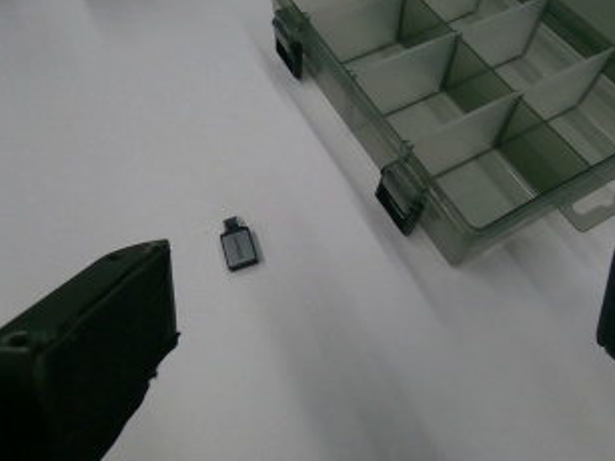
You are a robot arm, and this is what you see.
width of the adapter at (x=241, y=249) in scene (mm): 17
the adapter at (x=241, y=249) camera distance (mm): 205
